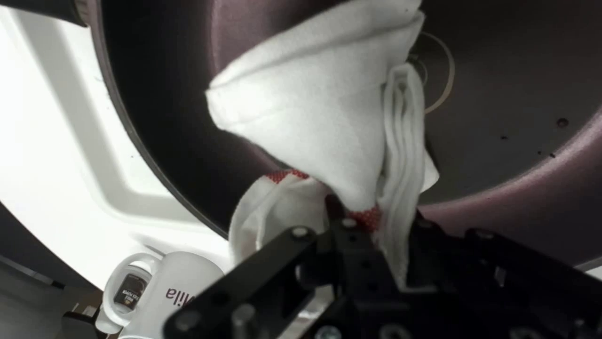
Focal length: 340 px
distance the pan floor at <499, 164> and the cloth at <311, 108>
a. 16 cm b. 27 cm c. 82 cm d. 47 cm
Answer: a. 16 cm
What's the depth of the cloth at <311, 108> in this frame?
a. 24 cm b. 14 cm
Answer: b. 14 cm
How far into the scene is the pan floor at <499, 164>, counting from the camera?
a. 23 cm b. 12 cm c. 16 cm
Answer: a. 23 cm
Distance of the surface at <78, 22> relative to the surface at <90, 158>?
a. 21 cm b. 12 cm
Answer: b. 12 cm
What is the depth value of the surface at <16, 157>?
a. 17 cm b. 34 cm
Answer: b. 34 cm
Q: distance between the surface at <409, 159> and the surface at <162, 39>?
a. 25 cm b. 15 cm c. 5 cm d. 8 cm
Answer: b. 15 cm
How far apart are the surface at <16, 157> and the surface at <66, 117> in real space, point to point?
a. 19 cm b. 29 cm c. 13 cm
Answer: c. 13 cm
